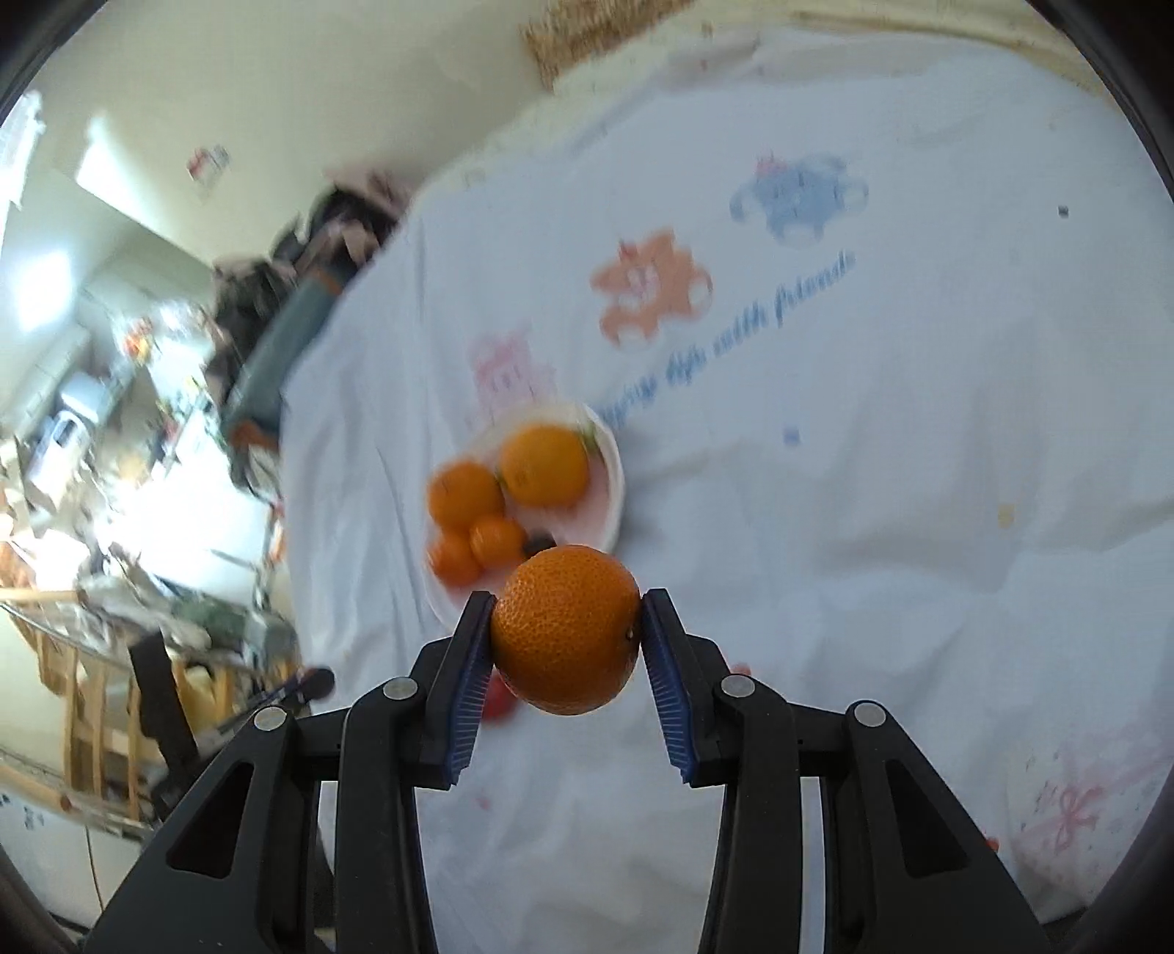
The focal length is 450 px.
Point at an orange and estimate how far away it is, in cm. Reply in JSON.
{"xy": [564, 614], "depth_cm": 10.1}
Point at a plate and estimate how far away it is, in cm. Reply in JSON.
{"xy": [593, 521], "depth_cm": 31.2}
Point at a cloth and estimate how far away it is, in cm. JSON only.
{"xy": [894, 452], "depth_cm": 18.9}
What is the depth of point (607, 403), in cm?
34.0
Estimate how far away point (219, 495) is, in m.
2.123
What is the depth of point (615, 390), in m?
0.339
